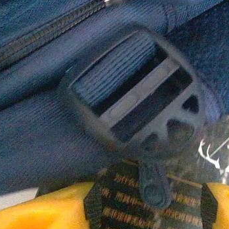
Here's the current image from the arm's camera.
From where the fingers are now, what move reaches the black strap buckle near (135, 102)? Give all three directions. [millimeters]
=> Looks like 5 mm left, 39 mm up and 4 mm back.
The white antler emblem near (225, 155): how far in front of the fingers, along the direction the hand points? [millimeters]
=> 33 mm more.
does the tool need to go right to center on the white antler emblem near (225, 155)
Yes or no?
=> yes
